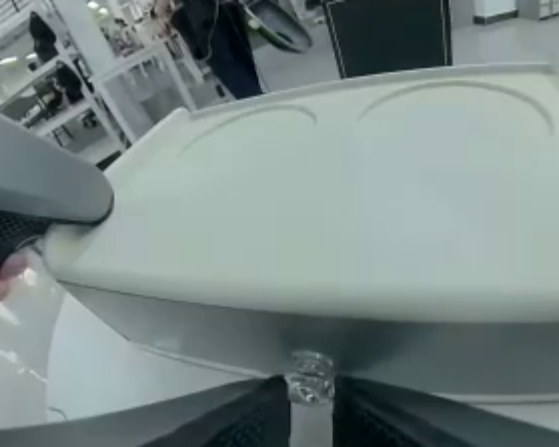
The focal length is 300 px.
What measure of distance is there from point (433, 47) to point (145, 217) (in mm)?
207

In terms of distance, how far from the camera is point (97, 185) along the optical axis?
0.433ft

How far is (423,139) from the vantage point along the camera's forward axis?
0.12m

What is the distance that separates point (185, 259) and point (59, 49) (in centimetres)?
276.2

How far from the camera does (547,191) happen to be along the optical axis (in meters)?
0.07

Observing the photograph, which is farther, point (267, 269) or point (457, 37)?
point (457, 37)

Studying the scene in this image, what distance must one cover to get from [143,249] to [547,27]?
4083mm

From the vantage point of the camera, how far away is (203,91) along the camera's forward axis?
2780 millimetres

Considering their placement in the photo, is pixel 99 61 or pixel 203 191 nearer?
pixel 203 191

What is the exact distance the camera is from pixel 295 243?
3.43 inches

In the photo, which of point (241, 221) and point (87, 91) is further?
point (87, 91)

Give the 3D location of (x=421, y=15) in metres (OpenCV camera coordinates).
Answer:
(0.091, -0.140, 0.164)

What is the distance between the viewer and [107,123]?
7.590 ft

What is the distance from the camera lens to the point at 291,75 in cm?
275.1

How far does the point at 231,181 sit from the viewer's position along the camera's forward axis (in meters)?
0.12

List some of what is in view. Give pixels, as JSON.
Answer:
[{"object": "small clear knob", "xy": [311, 375]}]

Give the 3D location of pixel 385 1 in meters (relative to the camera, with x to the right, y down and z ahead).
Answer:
(0.067, -0.150, 0.168)
